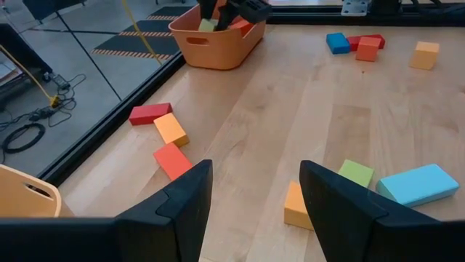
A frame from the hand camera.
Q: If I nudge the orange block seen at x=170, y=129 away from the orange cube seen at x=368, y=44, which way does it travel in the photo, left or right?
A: left
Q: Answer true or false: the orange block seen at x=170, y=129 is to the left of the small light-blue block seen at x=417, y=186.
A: true
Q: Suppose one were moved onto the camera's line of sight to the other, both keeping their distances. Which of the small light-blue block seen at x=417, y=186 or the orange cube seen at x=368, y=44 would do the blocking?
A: the small light-blue block
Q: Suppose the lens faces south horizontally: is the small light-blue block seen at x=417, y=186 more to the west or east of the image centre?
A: west
